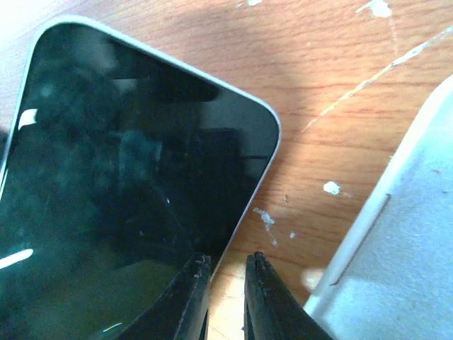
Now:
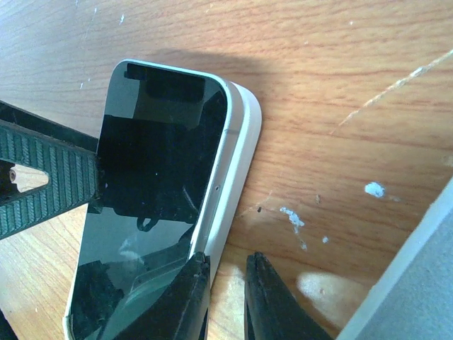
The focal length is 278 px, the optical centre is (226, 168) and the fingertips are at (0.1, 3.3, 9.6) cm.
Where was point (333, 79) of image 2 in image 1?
[295, 92]
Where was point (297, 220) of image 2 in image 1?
[268, 219]
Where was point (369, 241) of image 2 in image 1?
[329, 234]
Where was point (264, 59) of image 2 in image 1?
[238, 75]
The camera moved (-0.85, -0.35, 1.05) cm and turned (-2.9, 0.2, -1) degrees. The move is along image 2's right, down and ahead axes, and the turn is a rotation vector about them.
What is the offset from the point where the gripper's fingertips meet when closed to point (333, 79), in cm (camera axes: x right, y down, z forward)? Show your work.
Same point in image 1: (295, 92)
Lens distortion: small
With the camera's turn undone = (295, 92) rotated by (2.9, -0.2, 1) degrees = (296, 78)
Disparity in x = 296 - 333 = -37 px
Pixels from centre = 296 - 226 = 70 px
Depth = (focal length * move right - pixels from centre * move ahead) / disparity = (278 * (-0.85) - 70 * 1.05) / (-37) = (-236.3 - 73.5) / (-37) = -309.8 / (-37) = 8.4 cm
Right of the camera = (x - centre x) * depth / focal length = (333 - 226) * 8.4 / 278 = 3.2 cm
Down from the camera = (y - centre y) * depth / focal length = (79 - 168) * 8.4 / 278 = -2.7 cm
From the fingertips = (right, down, depth) - fingertips = (3.2, -2.7, 8.4) - (0.1, 3.3, 9.6) = (3.1, -6.0, -1.2) cm
If I closed now, would that point be between the fingertips? no
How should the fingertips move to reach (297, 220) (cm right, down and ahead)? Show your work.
Same point in image 1: (268, 219)
Lens distortion: small
With the camera's turn undone = (268, 219) rotated by (2.9, -0.2, 1) degrees = (266, 205)
Disparity in x = 266 - 297 = -31 px
Pixels from centre = 266 - 226 = 40 px
Depth = (focal length * move right - pixels from centre * move ahead) / disparity = (278 * (-0.85) - 40 * 1.05) / (-31) = (-236.3 - 42) / (-31) = -278.3 / (-31) = 9.0 cm
Right of the camera = (x - centre x) * depth / focal length = (297 - 226) * 9.0 / 278 = 2.3 cm
Down from the camera = (y - centre y) * depth / focal length = (220 - 168) * 9.0 / 278 = 1.7 cm
From the fingertips = (right, down, depth) - fingertips = (2.3, 1.7, 9.0) - (0.1, 3.3, 9.6) = (2.2, -1.6, -0.6) cm
If I closed now, would that point be between the fingertips? maybe
